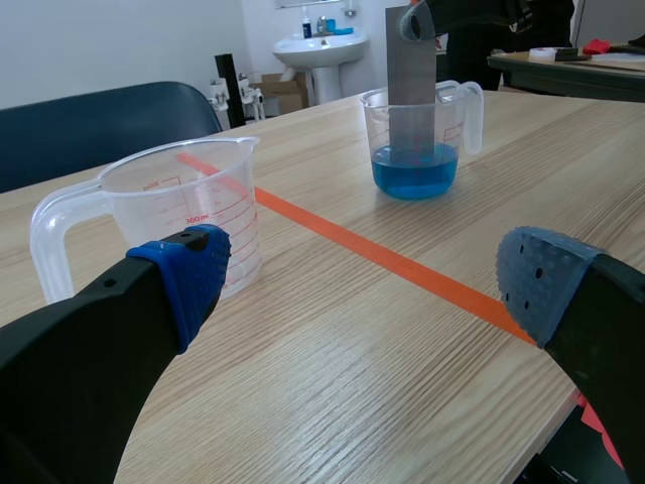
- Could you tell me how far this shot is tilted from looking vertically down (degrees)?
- Roughly 60°.
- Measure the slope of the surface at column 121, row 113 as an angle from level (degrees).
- Roughly 55°.
